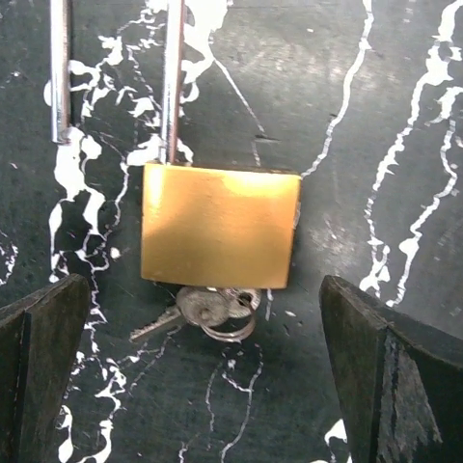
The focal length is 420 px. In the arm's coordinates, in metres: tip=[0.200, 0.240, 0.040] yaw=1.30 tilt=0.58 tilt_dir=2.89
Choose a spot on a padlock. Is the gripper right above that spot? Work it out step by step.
Padlock: pixel (219, 212)
Where the gripper would land: (203, 274)
Error right in the image: about 0.006 m
Error up in the image: about 0.023 m
Image right, in the arm's axes = (cos(yaw), sin(yaw)) = (cos(1.30), sin(1.30)) = (0.267, 0.964)
Image up, in the arm's axes = (-sin(yaw), cos(yaw)) = (-0.964, 0.267)
Move = error right * image right + error up * image up = 0.006 * (0.267, 0.964) + 0.023 * (-0.964, 0.267) = (-0.021, 0.012) m
Target = tip + move = (0.200, 0.240) + (-0.021, 0.012) = (0.179, 0.252) m
Distance to move = sqrt((-0.021)^2 + 0.012^2) = 0.024 m
Lined up (within 0.02 m)? 0.024 >= 0.02, so no
